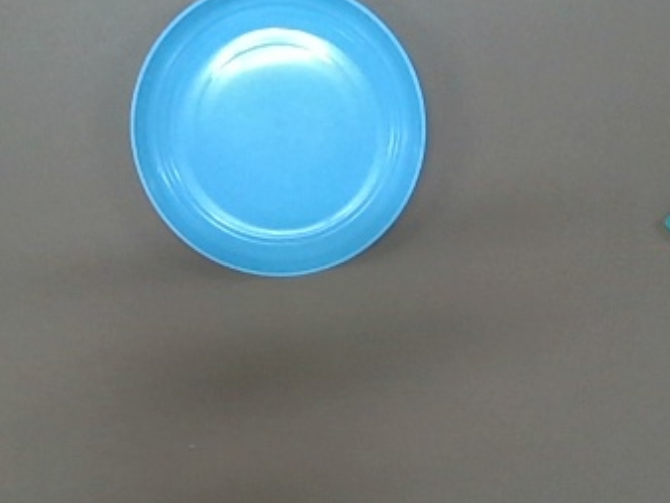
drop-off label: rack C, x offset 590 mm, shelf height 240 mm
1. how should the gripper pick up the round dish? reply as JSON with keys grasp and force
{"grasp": "pinch the rim from one side", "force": "gentle"}
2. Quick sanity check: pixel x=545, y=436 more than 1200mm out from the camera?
No.
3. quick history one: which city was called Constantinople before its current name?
Istanbul was formerly called Constantinople.
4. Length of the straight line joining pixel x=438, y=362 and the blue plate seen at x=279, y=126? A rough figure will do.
214mm.
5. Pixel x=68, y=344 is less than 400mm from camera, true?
No.
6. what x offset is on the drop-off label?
590 mm
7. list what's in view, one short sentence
A blue plate on a plain grey-brown surface, plus a bit of something teal at the right edge.
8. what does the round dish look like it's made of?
Probably shiny plastic
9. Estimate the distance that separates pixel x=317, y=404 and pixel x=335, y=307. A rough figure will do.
79mm.
